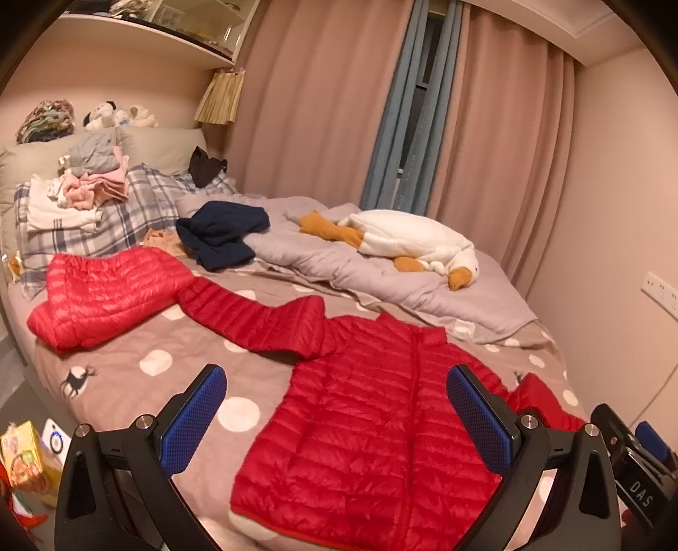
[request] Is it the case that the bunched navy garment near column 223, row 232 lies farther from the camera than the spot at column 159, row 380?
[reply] Yes.
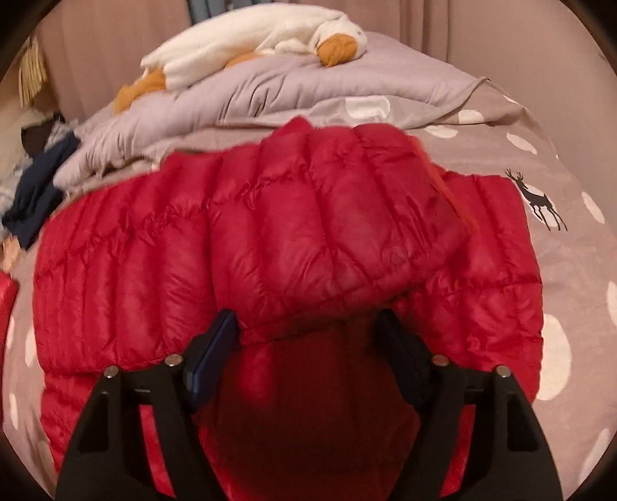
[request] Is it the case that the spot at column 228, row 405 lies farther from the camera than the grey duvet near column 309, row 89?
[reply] No.
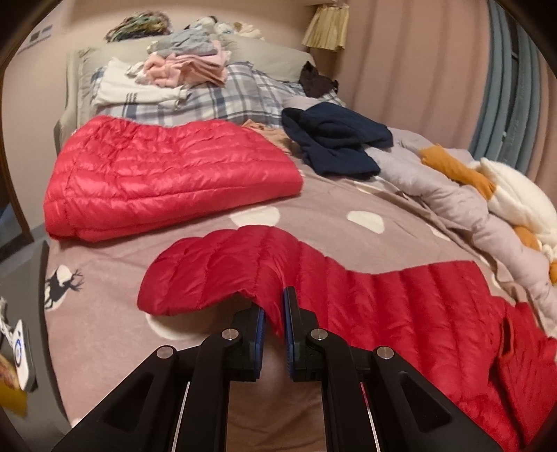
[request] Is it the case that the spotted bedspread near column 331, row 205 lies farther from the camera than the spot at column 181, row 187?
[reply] Yes.
